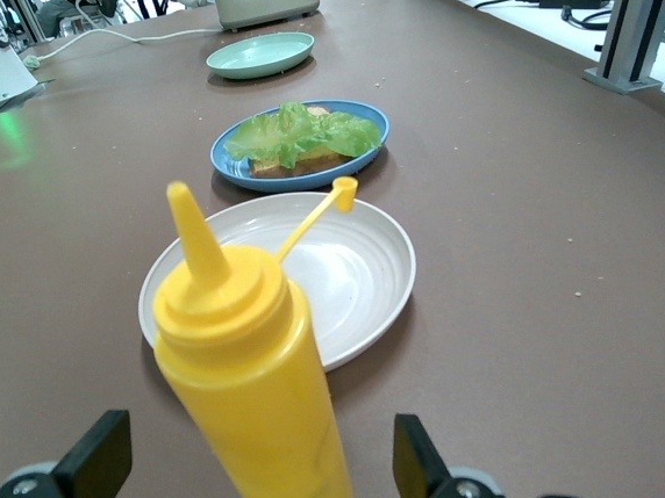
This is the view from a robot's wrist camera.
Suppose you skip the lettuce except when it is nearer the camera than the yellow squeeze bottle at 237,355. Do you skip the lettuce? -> Yes.
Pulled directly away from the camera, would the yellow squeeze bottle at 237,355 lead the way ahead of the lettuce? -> No.
